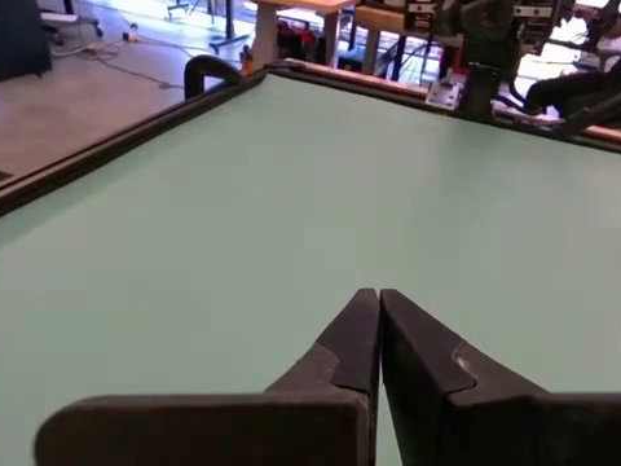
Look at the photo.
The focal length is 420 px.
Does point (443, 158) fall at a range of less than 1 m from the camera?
Yes.
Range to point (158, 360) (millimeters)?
I'd say 256 mm.
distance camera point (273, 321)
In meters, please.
0.290 m.
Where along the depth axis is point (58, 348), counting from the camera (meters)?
Somewhere near 0.257 m.
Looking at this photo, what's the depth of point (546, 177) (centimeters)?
54.8 cm.
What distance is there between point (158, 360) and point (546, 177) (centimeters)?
My estimate is 52.8 cm.
